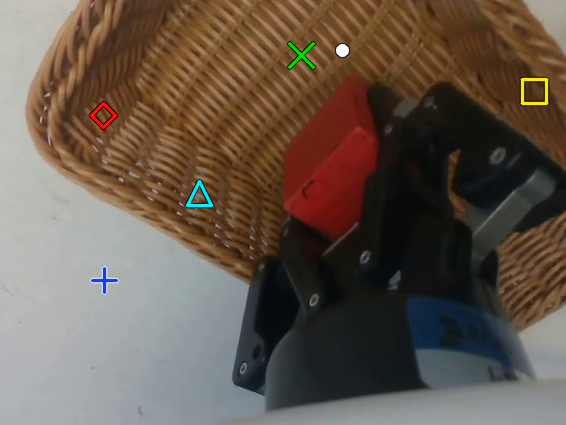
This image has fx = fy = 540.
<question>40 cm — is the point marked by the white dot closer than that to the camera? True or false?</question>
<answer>True.</answer>
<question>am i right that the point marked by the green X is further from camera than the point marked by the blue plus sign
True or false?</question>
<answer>False.</answer>
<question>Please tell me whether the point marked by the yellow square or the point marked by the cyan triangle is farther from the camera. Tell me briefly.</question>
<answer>The point marked by the cyan triangle, I'd say.</answer>
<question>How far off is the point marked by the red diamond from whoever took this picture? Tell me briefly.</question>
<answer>I'd estimate 26 cm.</answer>
